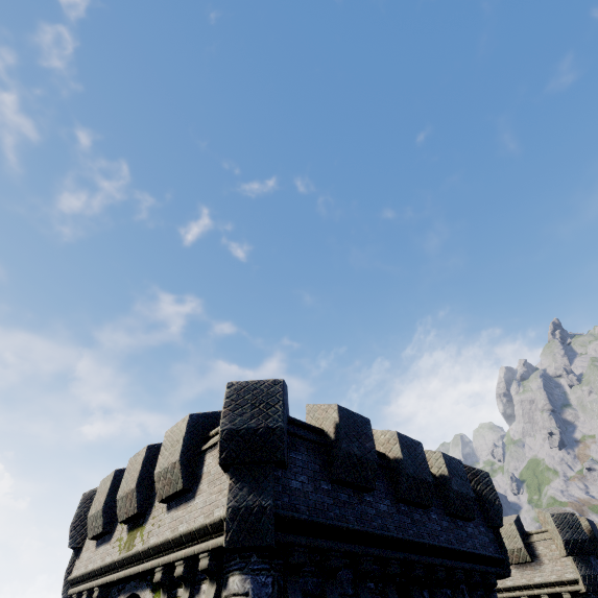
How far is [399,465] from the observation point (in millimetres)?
9074

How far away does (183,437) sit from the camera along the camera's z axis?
8189mm

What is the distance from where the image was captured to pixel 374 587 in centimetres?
715

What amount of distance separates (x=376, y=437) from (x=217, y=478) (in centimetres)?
523

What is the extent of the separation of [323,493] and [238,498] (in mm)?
2044

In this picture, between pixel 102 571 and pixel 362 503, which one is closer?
pixel 362 503

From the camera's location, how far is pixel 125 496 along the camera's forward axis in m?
9.26

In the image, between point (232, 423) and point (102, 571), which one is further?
point (102, 571)

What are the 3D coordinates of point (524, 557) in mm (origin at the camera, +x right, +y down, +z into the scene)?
(11967, 14215, 16770)

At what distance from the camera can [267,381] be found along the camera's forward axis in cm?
765

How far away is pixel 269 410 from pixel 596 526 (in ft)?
76.2

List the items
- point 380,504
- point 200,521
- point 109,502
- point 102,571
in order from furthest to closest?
point 109,502 → point 102,571 → point 380,504 → point 200,521

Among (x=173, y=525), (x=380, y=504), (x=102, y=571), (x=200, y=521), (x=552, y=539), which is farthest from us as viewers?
(x=552, y=539)

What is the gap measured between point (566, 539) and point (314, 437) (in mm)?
17751

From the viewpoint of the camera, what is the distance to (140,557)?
795 cm

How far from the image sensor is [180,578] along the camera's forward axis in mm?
6582

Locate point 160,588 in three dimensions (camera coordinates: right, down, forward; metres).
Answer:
(-3.26, 7.00, 7.42)

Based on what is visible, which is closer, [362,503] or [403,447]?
[362,503]

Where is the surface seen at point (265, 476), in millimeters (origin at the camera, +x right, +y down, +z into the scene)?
(-660, 3707, 6405)

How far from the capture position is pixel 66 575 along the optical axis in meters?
10.9

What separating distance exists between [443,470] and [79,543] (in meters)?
12.9

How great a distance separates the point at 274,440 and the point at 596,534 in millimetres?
22003

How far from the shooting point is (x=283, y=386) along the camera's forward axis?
7541 mm
